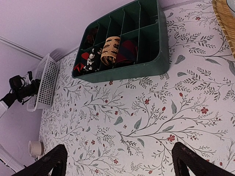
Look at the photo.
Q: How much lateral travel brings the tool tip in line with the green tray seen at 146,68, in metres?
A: 0.060 metres right
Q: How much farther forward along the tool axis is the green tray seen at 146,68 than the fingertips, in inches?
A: 7.2 inches
